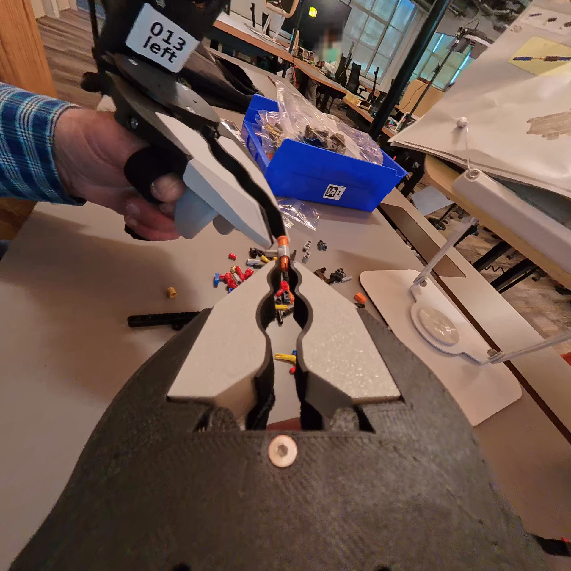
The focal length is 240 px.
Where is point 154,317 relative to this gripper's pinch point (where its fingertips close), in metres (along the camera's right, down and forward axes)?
(-0.117, 0.043, 0.060)

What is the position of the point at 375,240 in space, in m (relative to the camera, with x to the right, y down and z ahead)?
(0.178, -0.089, 0.472)

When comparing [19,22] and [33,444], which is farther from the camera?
[19,22]

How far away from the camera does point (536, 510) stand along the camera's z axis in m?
0.223

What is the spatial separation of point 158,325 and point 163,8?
0.219 meters

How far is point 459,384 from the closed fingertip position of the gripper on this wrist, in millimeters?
285

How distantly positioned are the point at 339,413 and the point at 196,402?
1.46 inches

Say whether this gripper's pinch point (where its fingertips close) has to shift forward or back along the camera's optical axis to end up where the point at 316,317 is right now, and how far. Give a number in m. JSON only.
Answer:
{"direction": "back", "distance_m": 0.062}

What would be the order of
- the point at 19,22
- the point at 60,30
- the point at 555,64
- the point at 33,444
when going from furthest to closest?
the point at 60,30 > the point at 19,22 > the point at 555,64 > the point at 33,444

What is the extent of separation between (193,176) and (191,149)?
1.7 centimetres

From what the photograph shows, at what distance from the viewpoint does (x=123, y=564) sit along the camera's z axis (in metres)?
0.036

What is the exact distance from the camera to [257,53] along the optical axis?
4.994ft

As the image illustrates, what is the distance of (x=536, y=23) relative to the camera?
0.266m

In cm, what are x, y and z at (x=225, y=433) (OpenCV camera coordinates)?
(-1.3, 3.2, 5.2)

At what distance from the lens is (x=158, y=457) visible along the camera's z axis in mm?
48

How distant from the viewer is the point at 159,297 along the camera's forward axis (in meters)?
0.235

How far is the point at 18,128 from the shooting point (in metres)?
0.170

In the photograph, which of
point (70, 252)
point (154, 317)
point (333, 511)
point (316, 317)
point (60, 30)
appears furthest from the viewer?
point (60, 30)

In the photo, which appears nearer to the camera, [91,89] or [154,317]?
[154,317]

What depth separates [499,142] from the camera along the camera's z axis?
0.802ft

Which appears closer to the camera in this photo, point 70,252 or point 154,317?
point 154,317

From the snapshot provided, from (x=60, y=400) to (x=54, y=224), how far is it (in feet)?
0.615

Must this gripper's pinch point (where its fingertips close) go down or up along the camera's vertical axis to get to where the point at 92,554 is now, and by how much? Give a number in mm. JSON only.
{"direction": "down", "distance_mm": 57}

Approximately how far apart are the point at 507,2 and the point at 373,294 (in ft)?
27.330

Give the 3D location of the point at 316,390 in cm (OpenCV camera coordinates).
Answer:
(0.9, 3.1, 7.0)

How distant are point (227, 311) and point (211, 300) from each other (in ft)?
0.559

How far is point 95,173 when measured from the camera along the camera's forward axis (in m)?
0.185
